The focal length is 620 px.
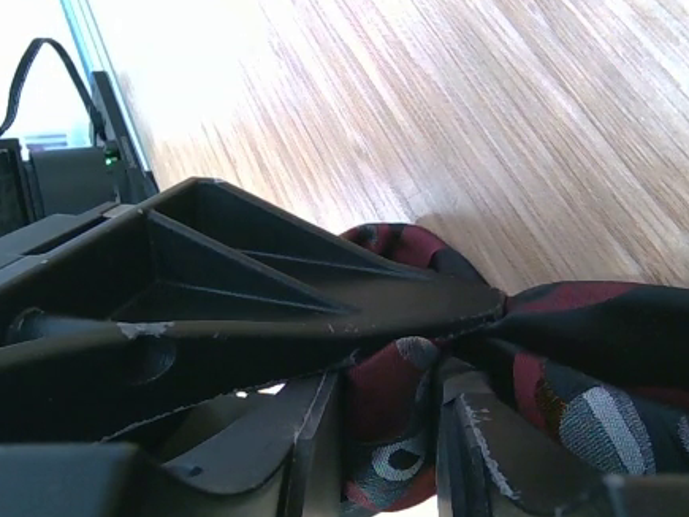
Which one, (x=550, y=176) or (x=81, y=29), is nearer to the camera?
(x=550, y=176)

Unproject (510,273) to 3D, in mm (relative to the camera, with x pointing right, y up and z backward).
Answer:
(39, -4, -141)

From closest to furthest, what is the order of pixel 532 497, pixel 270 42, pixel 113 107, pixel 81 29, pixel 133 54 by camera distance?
pixel 532 497
pixel 270 42
pixel 133 54
pixel 113 107
pixel 81 29

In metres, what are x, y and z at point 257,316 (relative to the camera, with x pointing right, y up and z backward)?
(-0.018, -0.012, -0.133)

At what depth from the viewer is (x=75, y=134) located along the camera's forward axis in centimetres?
59.4

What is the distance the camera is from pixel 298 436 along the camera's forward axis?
0.087 metres

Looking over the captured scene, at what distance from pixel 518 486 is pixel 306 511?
0.028m

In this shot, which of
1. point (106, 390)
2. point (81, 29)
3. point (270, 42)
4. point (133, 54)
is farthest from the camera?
point (81, 29)

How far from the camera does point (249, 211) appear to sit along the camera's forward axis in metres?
0.149

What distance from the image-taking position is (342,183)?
206mm

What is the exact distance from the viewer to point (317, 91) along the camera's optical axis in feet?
0.692

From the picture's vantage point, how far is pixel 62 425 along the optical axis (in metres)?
0.095

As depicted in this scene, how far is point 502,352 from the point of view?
131 mm

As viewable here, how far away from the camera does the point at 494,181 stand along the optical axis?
0.464 feet

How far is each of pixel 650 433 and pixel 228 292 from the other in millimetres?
86

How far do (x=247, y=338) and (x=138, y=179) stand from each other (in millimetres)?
379

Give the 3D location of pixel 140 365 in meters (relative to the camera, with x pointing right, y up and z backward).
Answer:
(-0.032, -0.017, -0.100)

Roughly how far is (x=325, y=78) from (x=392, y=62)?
0.040 m

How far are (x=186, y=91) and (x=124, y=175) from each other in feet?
0.502

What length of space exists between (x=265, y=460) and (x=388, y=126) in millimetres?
119

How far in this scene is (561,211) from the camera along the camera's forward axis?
0.409ft

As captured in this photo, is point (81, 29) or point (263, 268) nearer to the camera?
point (263, 268)

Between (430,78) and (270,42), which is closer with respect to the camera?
(430,78)
